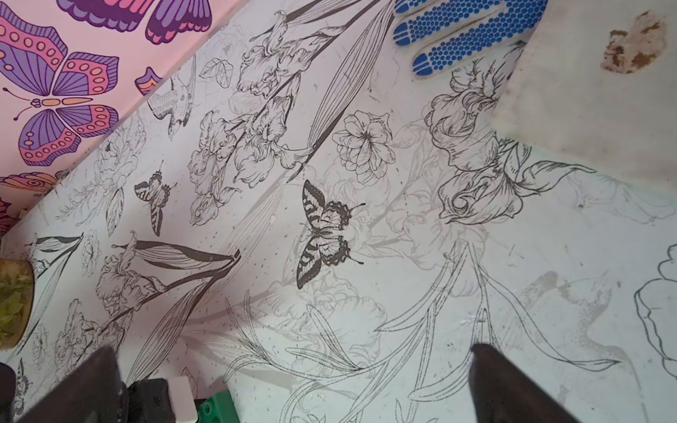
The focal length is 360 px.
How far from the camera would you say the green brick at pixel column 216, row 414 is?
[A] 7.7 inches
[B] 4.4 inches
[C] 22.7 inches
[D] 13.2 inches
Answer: [D]
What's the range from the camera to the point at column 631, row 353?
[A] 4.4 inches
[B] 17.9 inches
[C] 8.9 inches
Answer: [C]
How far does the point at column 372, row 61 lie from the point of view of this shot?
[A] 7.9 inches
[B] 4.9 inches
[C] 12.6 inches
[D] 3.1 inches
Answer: [C]
